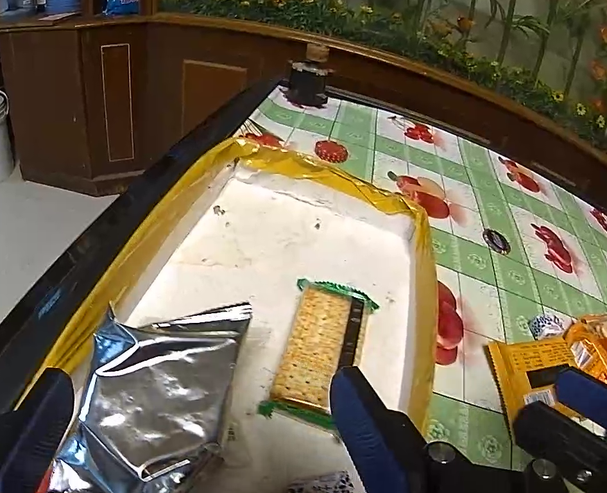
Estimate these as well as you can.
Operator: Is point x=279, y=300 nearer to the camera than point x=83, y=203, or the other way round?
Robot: It looks like point x=279, y=300 is nearer.
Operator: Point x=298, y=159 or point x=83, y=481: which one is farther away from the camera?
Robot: Point x=298, y=159 lies farther out.
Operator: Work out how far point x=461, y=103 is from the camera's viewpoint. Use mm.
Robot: Roughly 1172 mm.
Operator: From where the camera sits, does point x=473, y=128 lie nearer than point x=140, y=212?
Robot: nope
